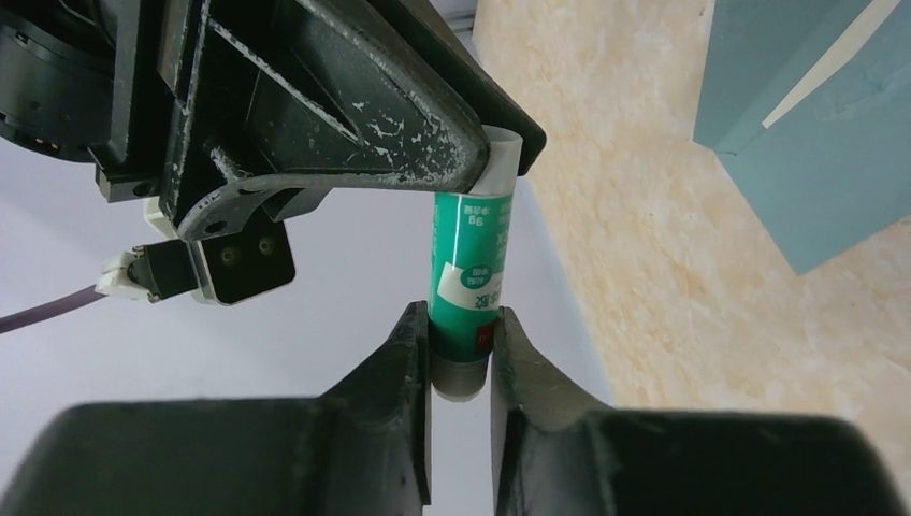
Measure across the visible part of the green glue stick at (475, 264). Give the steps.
Physical span ≈ 1.8 cm
Edges: (432, 258), (504, 268)
Span in the image = √((504 - 432)² + (268 - 258)²) = 73 px
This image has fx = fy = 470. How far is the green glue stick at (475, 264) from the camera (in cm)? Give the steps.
Distance from the camera = focal length × physical span / span in the image = 470 × 1.8 / 73 = 11.6 cm
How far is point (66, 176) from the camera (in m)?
0.674
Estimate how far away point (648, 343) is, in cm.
51.6
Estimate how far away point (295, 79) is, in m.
0.116
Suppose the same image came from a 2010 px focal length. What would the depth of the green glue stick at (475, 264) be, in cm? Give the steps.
Distance from the camera = focal length × physical span / span in the image = 2010 × 1.8 / 73 = 49.6 cm
